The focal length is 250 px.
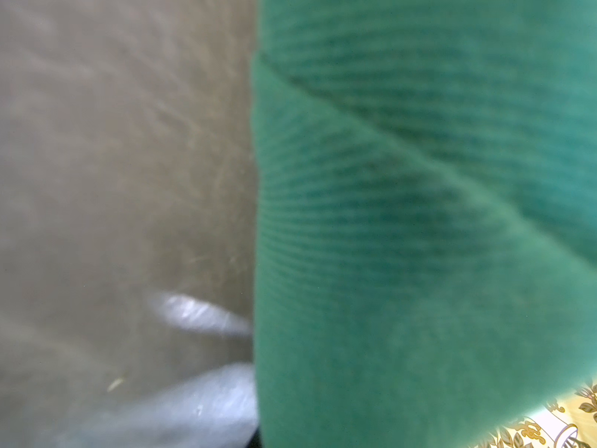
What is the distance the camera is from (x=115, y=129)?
4.4 centimetres

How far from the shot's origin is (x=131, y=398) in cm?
7.1

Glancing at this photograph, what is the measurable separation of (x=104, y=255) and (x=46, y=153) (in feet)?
0.061

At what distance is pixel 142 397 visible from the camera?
0.238 ft

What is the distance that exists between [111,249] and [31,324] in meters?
0.018

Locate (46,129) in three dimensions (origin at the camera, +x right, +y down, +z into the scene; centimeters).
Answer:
(-3.7, -1.3, 4.1)

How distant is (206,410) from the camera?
9.0cm

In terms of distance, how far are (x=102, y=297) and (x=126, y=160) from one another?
0.027 metres

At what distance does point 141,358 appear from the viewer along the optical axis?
0.219 feet

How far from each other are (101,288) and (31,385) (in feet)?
0.075

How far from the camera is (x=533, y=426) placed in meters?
0.563

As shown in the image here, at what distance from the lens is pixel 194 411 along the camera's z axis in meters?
0.087

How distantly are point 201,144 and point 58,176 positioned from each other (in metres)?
0.022

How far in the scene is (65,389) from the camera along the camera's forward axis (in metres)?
0.060

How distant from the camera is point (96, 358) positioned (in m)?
0.060

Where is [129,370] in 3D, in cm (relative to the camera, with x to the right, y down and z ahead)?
(-4.1, 3.4, 6.6)

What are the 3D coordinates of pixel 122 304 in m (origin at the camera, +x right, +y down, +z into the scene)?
(-0.037, 0.016, 0.058)
